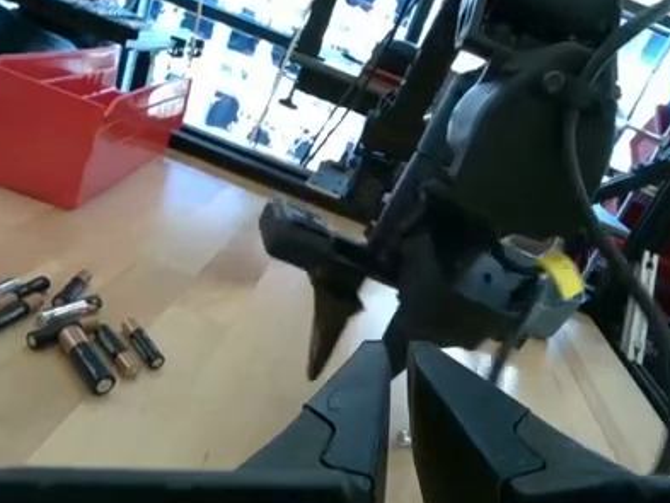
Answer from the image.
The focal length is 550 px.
**How far is pixel (290, 345) from me, looking through this camera? Reply in plain English.**
Roughly 16.7 inches from the viewpoint.

**Depth reading at pixel (575, 396)? Reply in plain English.**
About 20.8 inches.

**What is the direct line distance between pixel (444, 270) and pixel (616, 439)? Reply in plain English.**
Looks like 12.7 inches.

